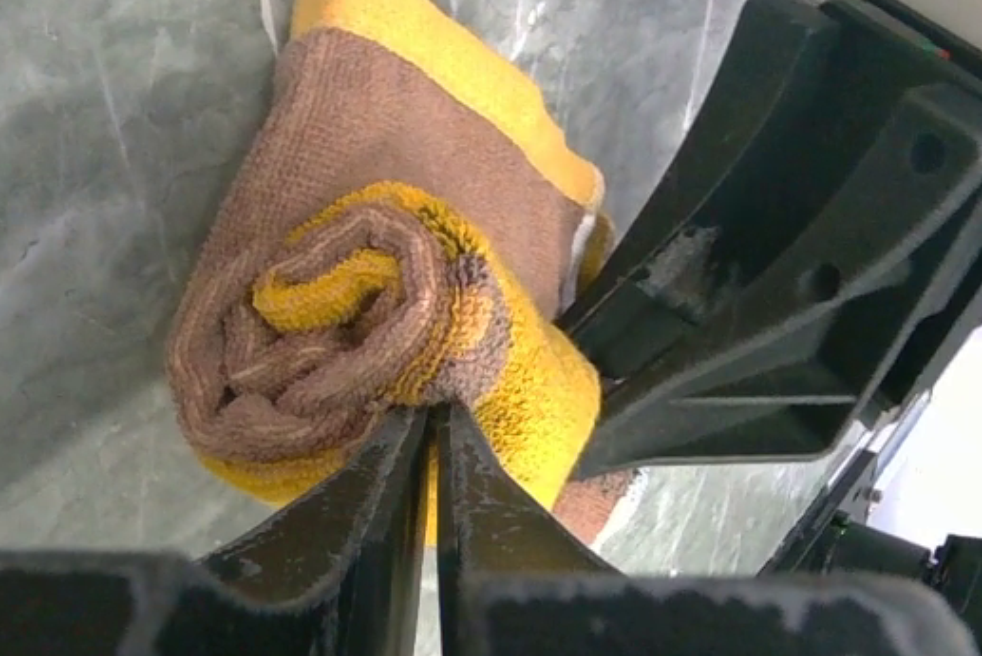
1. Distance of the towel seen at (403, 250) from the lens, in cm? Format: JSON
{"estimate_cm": 14}
